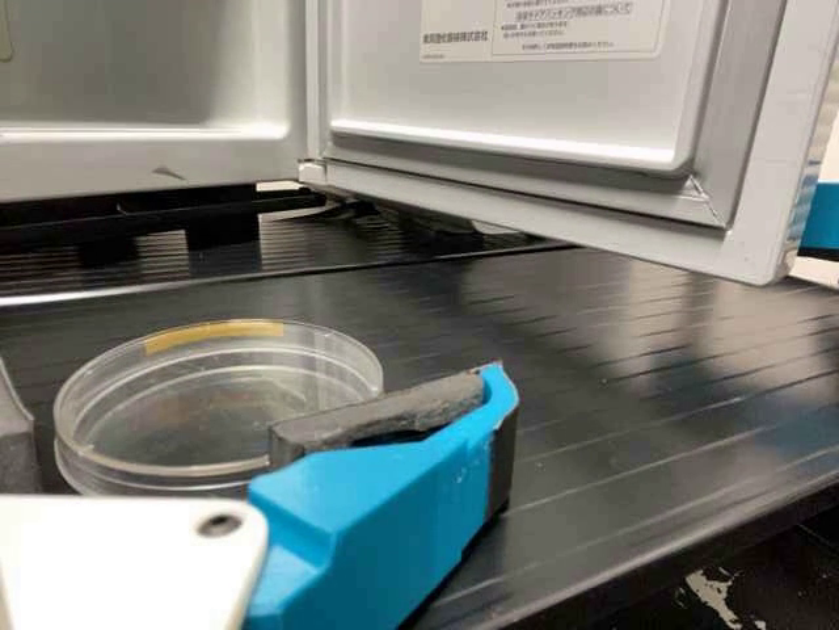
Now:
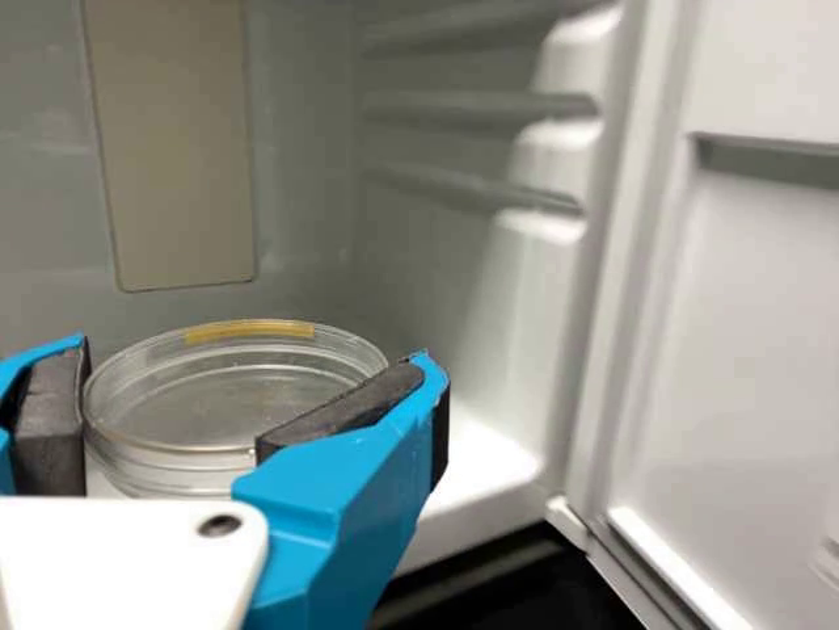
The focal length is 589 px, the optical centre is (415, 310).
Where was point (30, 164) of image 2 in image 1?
out of view
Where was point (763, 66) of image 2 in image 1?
out of view
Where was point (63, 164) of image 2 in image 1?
out of view
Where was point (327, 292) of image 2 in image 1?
[76, 60]
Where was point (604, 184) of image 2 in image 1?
out of view
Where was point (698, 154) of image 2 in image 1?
out of view
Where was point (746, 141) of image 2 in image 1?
out of view
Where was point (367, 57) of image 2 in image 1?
out of view
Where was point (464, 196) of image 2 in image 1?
out of view
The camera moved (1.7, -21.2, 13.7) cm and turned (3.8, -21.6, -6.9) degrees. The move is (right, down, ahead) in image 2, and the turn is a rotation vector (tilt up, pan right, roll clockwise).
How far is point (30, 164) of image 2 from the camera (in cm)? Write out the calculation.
Same point in image 1: out of view, so can't triangulate
Depth by eye ≈ 41.8 cm
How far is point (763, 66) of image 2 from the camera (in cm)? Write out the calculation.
Same point in image 1: out of view, so can't triangulate
Depth by eye ≈ 20.7 cm
